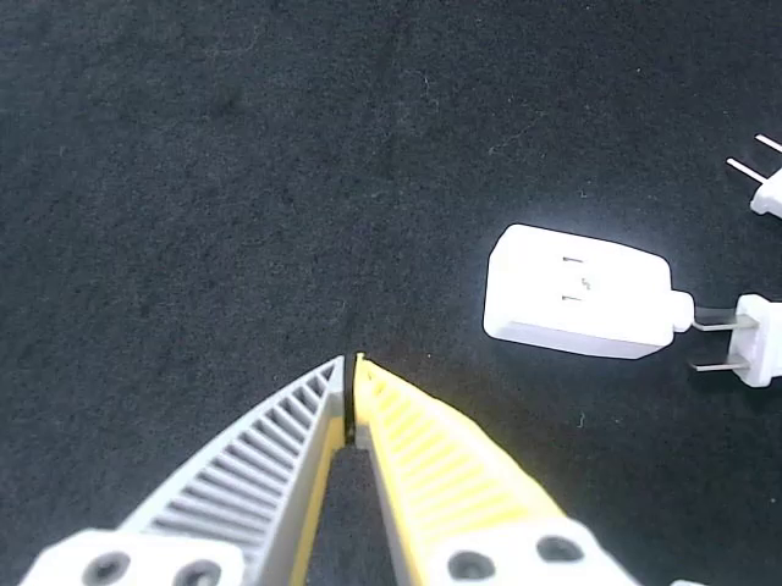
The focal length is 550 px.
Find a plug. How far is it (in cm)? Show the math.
Location: (563, 292)
Edges: (487, 277), (692, 316)
Apparent size = sqrt((692 - 487)^2 + (316 - 277)^2) = 209 px
Actual size: about 5.8 cm
Distance = focal length * actual size / apparent size = 550 * 5.8 / 209 = 15.3 cm
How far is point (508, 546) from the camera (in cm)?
7.2
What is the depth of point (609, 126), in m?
0.194
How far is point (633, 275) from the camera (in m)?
0.155
